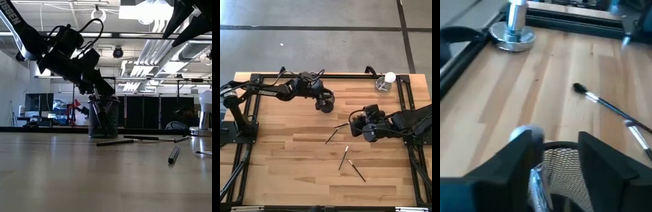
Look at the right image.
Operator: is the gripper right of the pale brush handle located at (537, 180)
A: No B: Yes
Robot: B
